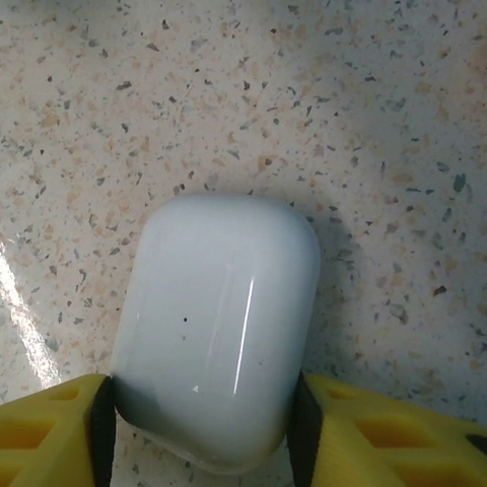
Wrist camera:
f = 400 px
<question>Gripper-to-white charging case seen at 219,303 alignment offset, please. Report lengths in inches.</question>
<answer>Needs 0.1 inches right and 0.9 inches up to point at the white charging case seen at 219,303.</answer>
